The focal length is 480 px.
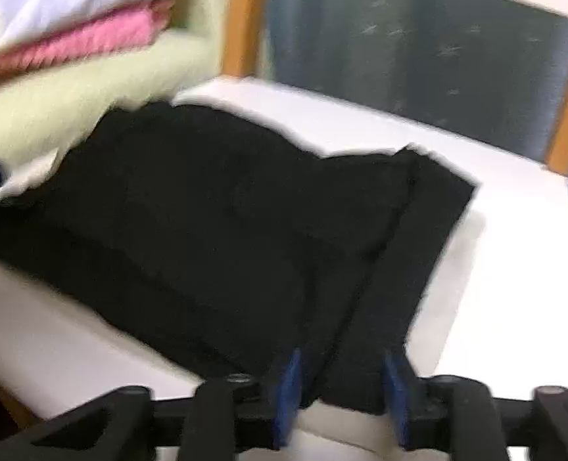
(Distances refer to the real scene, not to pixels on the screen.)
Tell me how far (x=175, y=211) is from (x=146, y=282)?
45 mm

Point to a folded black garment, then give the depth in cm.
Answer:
(223, 226), 21.8 cm

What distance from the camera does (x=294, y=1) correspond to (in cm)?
71.0

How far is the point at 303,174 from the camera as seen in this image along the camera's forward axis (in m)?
0.254

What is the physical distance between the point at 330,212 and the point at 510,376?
11.3 cm

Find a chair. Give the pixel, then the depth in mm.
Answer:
[520, 239], 291 mm

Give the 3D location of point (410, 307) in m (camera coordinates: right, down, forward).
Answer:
(0.050, 0.031, 0.190)

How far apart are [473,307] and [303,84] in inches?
23.71

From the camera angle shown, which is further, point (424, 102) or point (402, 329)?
point (424, 102)

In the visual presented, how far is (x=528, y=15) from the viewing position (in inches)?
22.62

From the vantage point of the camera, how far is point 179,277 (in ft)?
0.619

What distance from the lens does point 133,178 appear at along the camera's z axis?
0.240 metres

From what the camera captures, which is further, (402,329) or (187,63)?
(187,63)

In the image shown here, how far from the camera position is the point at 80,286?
0.197 metres

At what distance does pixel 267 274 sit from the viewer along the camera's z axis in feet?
0.637

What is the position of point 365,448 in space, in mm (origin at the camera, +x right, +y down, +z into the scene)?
(28, 78, 162)

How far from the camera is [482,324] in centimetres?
22.4

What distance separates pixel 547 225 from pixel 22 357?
12.99 inches

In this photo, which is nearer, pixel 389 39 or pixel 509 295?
pixel 509 295
